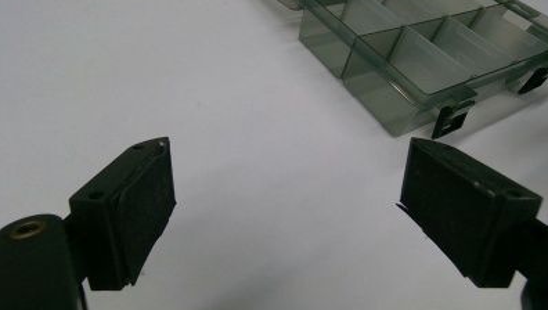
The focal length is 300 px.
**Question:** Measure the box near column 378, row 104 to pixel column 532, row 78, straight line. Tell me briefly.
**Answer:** Around 5.7 inches, point to point.

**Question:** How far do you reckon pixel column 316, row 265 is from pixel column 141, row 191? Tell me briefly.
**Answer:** Roughly 3.9 inches.

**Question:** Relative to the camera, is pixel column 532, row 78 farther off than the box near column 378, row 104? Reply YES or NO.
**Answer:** YES

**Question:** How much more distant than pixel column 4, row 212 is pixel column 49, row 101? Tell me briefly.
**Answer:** 1.7 inches more distance.

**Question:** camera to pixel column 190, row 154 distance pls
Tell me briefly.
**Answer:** 7.0 inches from the camera.

